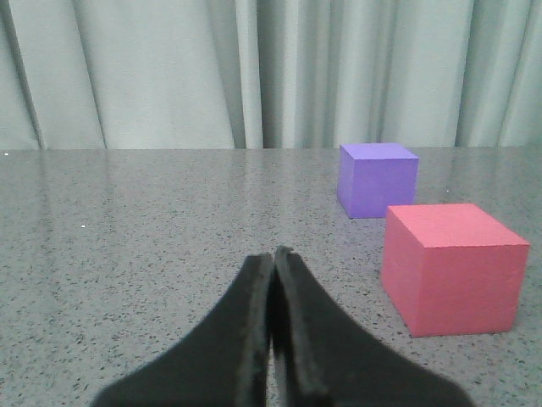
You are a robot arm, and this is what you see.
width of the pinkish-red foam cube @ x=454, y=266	9 centimetres
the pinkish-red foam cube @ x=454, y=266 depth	23 centimetres
